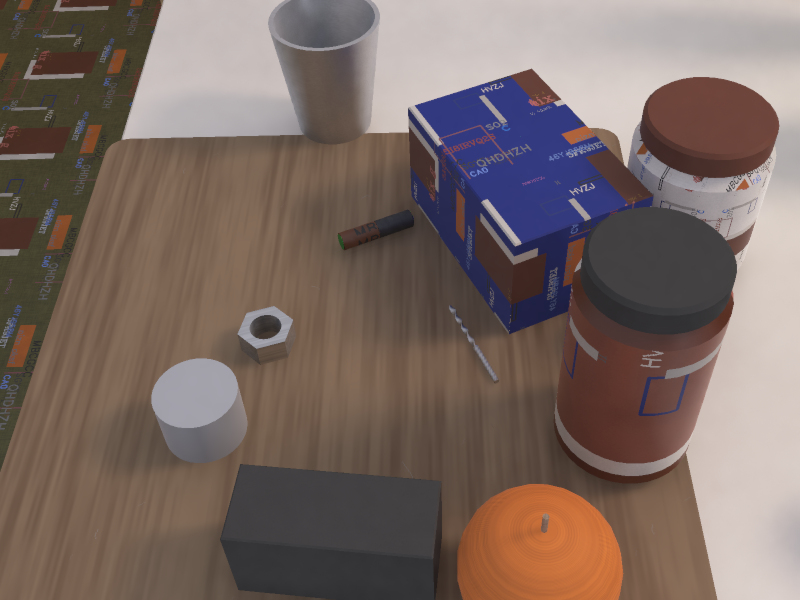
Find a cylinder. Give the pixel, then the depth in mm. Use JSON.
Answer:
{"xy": [200, 410], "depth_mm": 454}

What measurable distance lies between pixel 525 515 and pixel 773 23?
1.580 ft

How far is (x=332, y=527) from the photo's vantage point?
392 millimetres

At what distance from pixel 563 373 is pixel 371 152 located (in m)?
0.24

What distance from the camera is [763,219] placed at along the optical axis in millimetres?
569

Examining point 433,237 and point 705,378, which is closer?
point 705,378

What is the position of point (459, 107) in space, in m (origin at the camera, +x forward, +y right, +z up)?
(0.537, 0.033, 0.106)

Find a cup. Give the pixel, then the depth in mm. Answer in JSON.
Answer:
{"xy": [329, 73], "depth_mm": 576}

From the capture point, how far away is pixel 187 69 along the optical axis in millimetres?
691

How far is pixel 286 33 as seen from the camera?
0.61 metres

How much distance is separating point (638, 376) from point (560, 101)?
204 mm

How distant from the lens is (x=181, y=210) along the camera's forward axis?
0.59 m

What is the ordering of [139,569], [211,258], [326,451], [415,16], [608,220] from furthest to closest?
[415,16] → [211,258] → [326,451] → [139,569] → [608,220]

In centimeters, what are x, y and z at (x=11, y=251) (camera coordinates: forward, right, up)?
(190.0, -75.4, 9.4)

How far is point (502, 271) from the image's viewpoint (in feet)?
1.61

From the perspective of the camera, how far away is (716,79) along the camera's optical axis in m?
0.50

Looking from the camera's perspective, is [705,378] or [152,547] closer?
[705,378]

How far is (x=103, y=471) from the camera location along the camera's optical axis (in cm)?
46.9

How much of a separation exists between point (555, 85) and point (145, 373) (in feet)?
1.11
